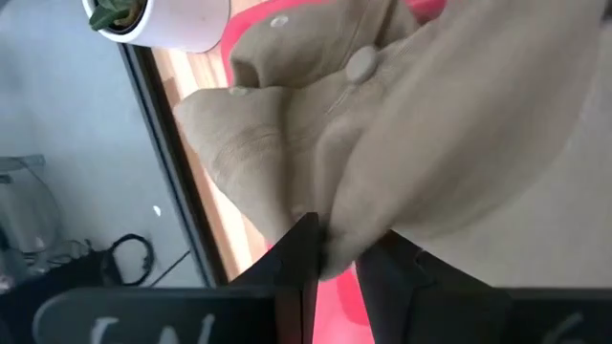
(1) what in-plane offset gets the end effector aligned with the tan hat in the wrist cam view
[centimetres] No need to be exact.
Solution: 0 centimeters to the right / 3 centimeters up
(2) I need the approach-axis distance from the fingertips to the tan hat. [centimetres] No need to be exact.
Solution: Around 2 centimeters
